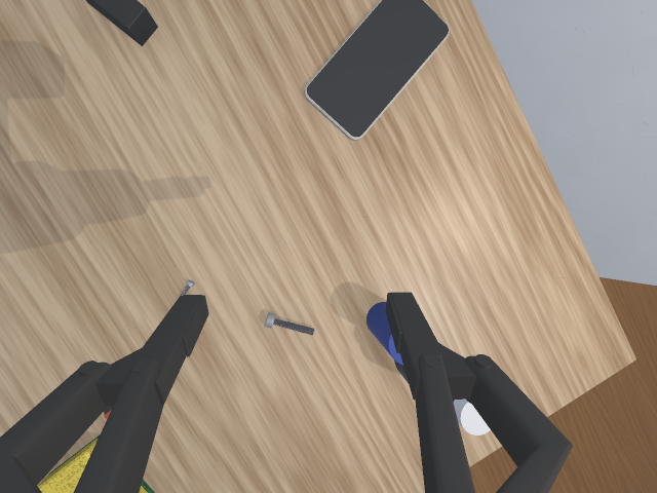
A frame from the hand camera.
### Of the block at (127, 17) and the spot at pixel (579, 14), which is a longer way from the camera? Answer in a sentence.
The more distant is the spot at pixel (579, 14).

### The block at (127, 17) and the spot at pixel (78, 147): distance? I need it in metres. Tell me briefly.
Roughly 0.13 m in a straight line.

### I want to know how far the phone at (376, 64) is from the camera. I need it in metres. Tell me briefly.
0.35 m from the camera.

